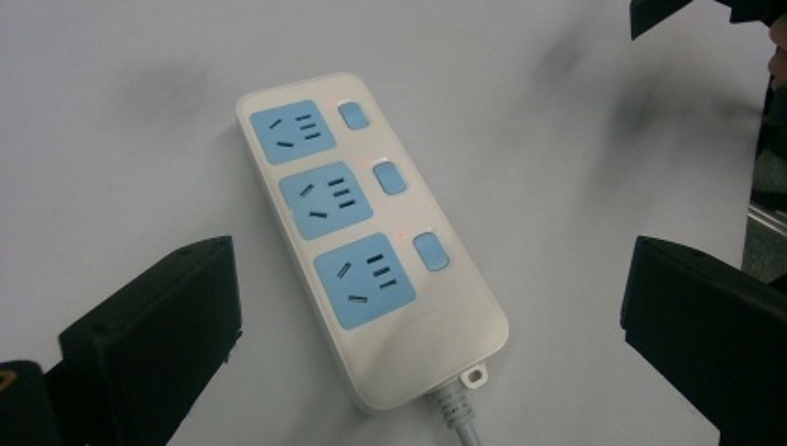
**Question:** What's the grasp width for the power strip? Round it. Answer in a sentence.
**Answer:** My estimate is 0.07 m.

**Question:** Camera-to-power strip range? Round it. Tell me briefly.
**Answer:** Around 0.18 m.

